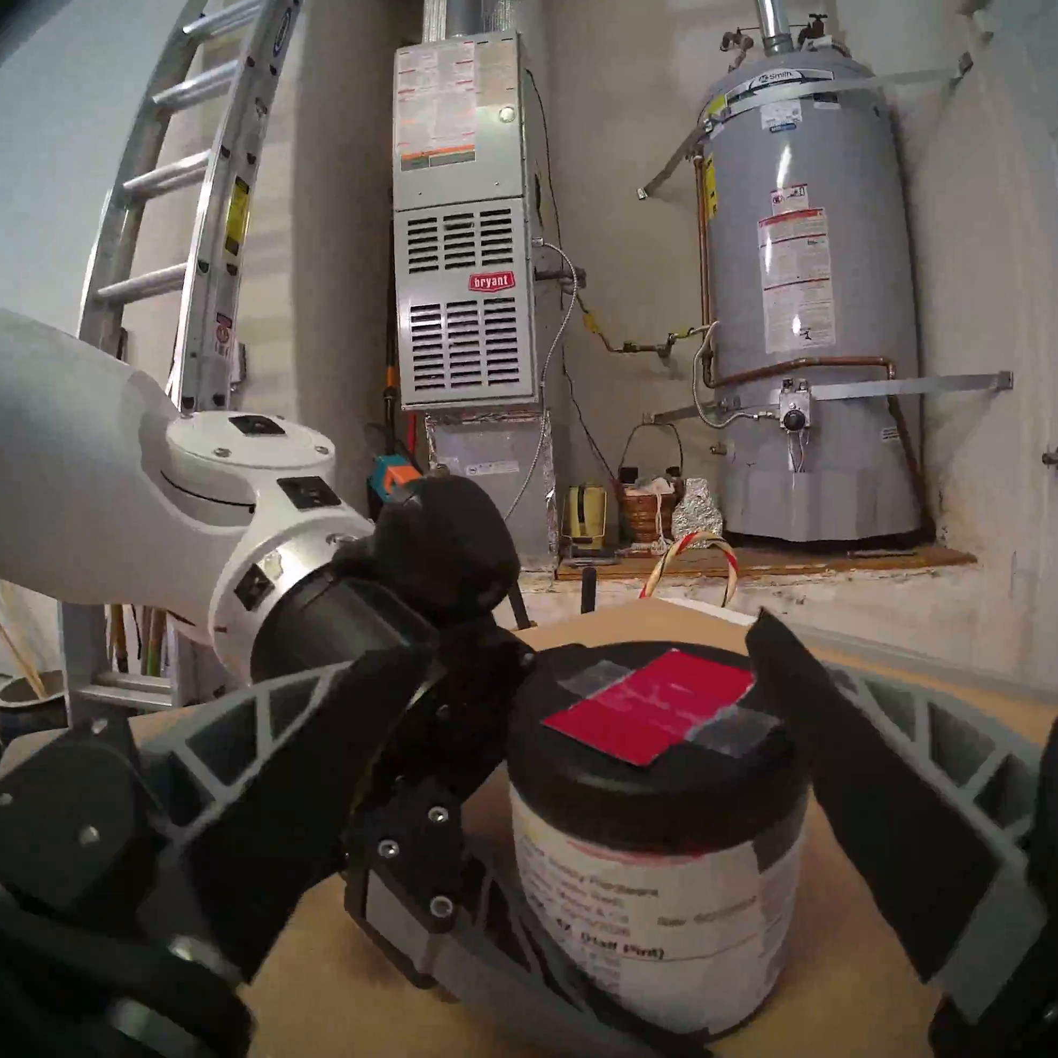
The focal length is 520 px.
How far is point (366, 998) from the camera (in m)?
0.11
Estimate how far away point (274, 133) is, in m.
1.20
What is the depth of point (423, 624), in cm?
15.9
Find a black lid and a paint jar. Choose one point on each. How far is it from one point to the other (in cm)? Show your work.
Black lid: pixel (701, 798), depth: about 9.0 cm
Paint jar: pixel (658, 783), depth: about 9.2 cm
Gap across the image: about 0.8 cm
Depth gap = 9.2 - 9.0 = 0.2 cm
Total distance = sqrt(gap across the image^2 + depth gap^2) = sqrt(0.8^2 + 0.2^2) = 0.8 cm
